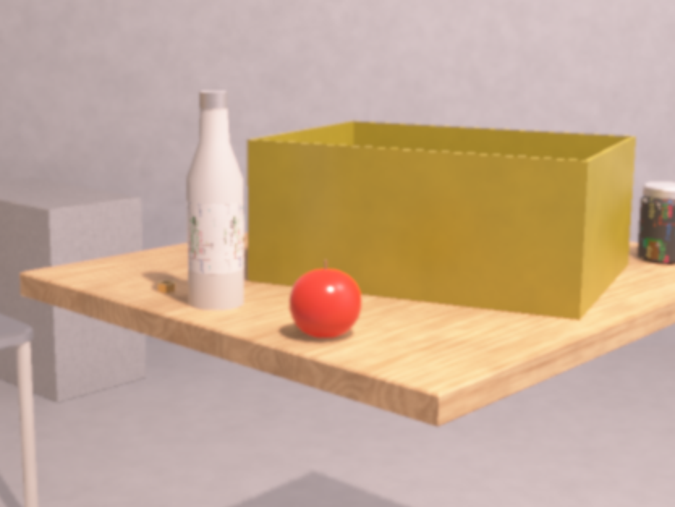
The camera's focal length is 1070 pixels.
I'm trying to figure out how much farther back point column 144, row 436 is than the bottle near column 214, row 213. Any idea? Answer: 178 centimeters
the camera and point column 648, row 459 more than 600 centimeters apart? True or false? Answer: false
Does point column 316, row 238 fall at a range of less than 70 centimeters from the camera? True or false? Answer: false
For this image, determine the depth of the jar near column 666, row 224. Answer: 138 centimeters
